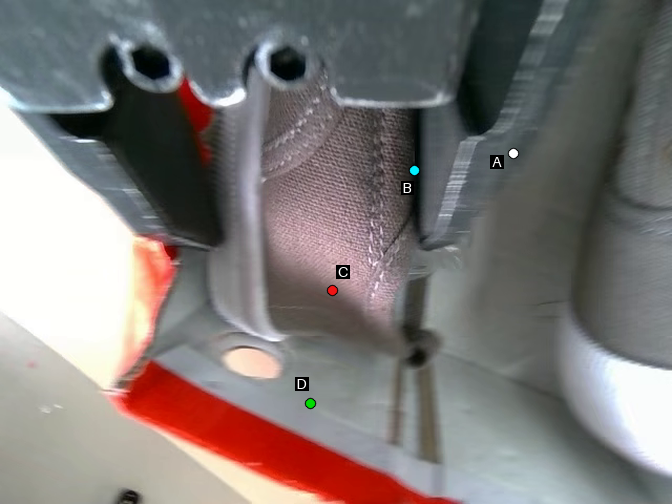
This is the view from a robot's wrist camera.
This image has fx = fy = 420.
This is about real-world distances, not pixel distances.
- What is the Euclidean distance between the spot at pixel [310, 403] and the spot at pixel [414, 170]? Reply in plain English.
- About 62mm, straight-line.
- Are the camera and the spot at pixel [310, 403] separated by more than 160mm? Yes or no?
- No.
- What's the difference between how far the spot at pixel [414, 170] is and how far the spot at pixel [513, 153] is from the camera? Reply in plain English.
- It's 22mm farther away.
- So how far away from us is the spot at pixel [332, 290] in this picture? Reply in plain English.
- Roughly 101mm.
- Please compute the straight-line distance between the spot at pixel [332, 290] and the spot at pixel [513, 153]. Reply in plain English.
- 54mm or so.
